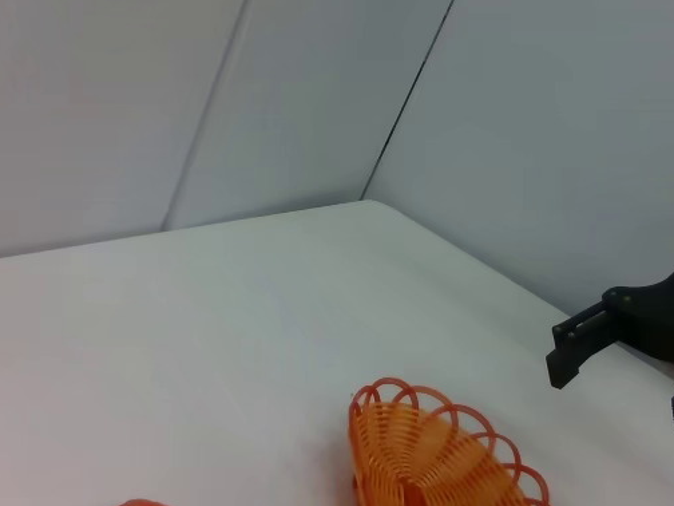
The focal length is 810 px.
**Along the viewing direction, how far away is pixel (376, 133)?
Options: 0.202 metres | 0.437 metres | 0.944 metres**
0.944 metres

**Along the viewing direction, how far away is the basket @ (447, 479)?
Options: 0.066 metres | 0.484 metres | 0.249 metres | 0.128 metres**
0.484 metres

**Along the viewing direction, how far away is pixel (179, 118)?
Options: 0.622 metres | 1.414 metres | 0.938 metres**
0.622 metres

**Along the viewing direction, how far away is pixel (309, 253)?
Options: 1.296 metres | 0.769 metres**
0.769 metres

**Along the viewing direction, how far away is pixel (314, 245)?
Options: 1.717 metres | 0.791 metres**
0.791 metres

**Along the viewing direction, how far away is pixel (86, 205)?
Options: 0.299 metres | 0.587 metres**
0.587 metres

